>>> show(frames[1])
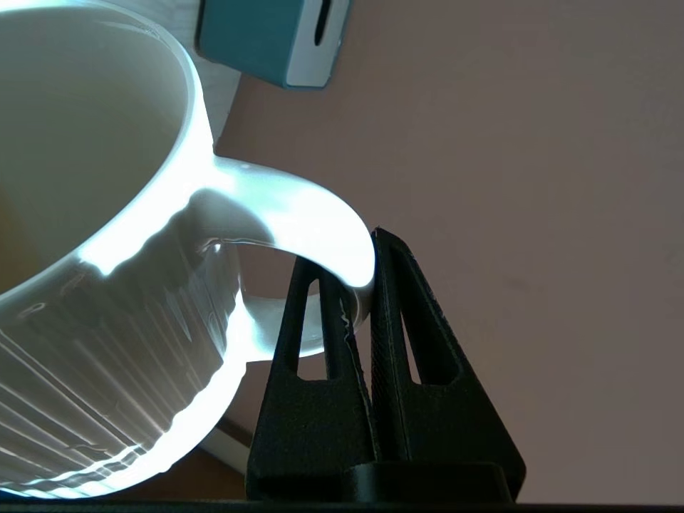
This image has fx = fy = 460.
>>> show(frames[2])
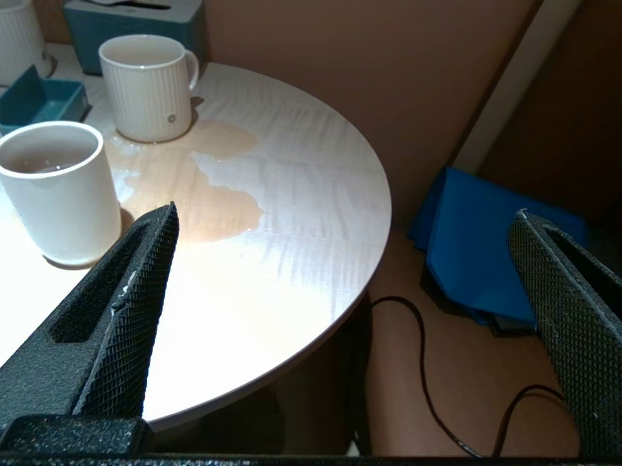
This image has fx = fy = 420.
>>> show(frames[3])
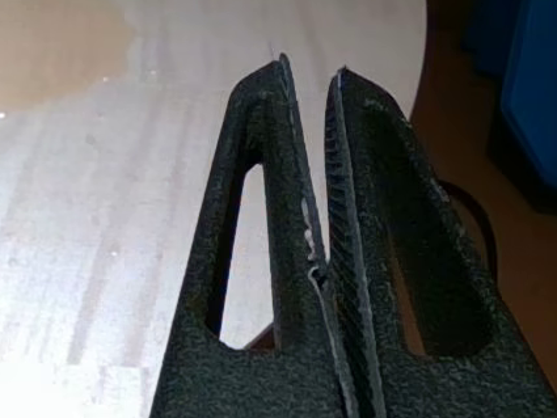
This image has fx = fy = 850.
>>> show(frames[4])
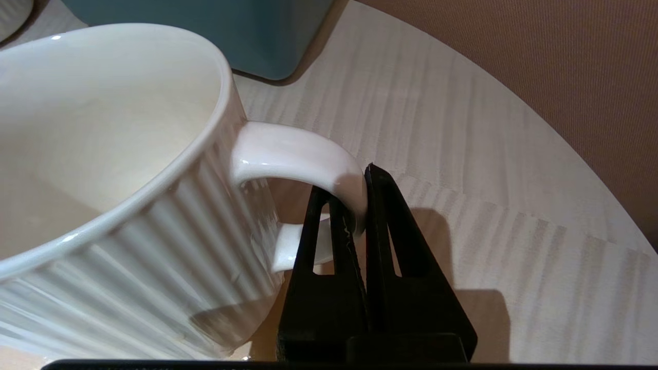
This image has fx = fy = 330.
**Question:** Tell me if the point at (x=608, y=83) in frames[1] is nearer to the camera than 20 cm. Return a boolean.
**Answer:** false

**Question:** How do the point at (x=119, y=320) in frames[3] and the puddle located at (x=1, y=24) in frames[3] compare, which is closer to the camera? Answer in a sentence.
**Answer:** The nearer to the camera, of the point at (x=119, y=320) in frames[3] and the puddle located at (x=1, y=24) in frames[3], is the point at (x=119, y=320) in frames[3].

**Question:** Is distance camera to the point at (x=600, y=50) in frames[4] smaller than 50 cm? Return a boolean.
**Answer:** true

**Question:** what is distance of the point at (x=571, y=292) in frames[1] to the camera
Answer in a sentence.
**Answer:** As far as I can tell, the point at (x=571, y=292) in frames[1] is 45 cm from the camera.

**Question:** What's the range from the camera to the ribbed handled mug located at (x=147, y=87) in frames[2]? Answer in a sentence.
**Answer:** The ribbed handled mug located at (x=147, y=87) in frames[2] is at a depth of 45 cm.

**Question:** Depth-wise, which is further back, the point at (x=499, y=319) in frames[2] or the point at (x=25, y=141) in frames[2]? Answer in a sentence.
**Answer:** Measured from the camera, the farther of the point at (x=499, y=319) in frames[2] and the point at (x=25, y=141) in frames[2] is the point at (x=499, y=319) in frames[2].

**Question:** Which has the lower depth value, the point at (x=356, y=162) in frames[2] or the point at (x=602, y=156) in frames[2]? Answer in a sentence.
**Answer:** Looking at the point at (x=356, y=162) in frames[2] and the point at (x=602, y=156) in frames[2], the camera sits closer to the point at (x=356, y=162) in frames[2].

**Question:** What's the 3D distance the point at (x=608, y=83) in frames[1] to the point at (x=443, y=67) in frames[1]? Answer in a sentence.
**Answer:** The distance separating the point at (x=608, y=83) in frames[1] and the point at (x=443, y=67) in frames[1] is roughly 14 cm.

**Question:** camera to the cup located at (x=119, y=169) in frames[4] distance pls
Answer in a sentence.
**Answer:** The distance from the camera to the cup located at (x=119, y=169) in frames[4] is 14 cm.

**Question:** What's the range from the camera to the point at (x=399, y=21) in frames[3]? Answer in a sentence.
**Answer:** The point at (x=399, y=21) in frames[3] has a depth from the camera of 39 cm.

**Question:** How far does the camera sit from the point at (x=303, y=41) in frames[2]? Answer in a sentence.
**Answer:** The point at (x=303, y=41) in frames[2] has a depth from the camera of 67 cm.

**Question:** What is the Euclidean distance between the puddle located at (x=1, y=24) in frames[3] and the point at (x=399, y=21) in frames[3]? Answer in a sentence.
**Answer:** Between the puddle located at (x=1, y=24) in frames[3] and the point at (x=399, y=21) in frames[3], the distance is 18 cm.

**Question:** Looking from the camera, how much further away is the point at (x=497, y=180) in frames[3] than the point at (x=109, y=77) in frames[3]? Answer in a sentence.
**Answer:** From the camera, the point at (x=497, y=180) in frames[3] is more distant than the point at (x=109, y=77) in frames[3] by 33 cm.

